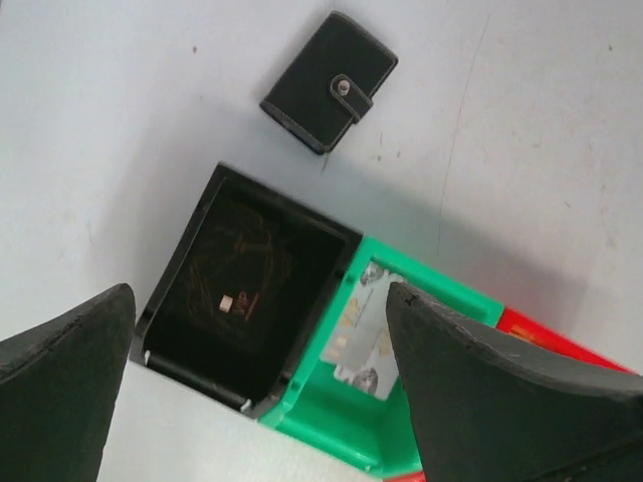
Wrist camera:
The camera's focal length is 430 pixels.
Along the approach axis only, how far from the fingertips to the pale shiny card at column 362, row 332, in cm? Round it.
10 cm
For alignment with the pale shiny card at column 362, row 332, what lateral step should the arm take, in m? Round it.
Right: 0.09 m
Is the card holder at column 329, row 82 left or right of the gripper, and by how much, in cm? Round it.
Right: 6 cm
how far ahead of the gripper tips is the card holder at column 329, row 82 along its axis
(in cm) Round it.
26 cm
